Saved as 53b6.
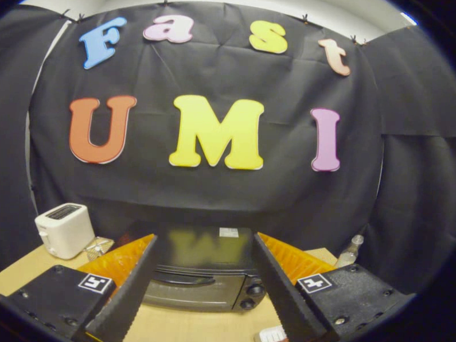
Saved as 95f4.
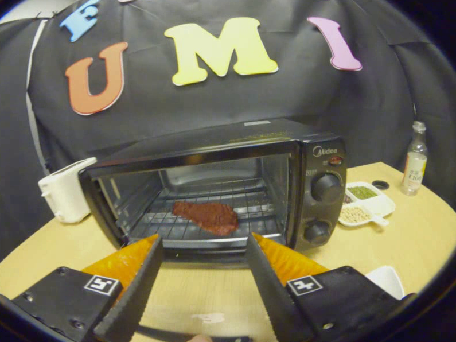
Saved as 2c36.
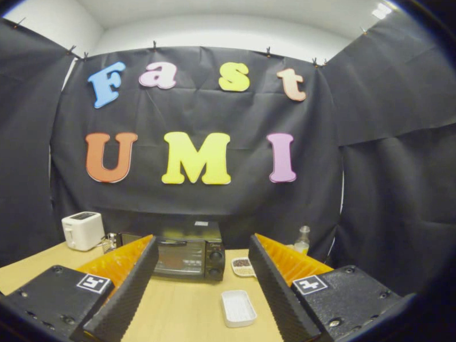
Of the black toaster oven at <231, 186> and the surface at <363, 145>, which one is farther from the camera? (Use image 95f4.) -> the surface at <363, 145>
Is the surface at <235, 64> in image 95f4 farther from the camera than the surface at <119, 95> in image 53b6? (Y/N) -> N
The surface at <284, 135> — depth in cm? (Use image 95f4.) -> approx. 20.3 cm
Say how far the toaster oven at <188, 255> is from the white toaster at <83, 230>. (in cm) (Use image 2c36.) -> approx. 48.5 cm
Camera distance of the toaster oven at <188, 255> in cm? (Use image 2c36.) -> approx. 51.5 cm
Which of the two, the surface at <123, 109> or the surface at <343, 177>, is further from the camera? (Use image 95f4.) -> the surface at <123, 109>
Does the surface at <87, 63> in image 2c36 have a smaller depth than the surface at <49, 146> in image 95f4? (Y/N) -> N
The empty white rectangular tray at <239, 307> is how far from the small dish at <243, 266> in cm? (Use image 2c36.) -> approx. 27.7 cm
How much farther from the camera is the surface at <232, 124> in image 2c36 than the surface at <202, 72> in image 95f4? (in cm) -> 49.9 cm
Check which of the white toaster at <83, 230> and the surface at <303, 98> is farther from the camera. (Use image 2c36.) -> the surface at <303, 98>
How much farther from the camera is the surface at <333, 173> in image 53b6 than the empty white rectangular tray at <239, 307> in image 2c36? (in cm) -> 38.0 cm
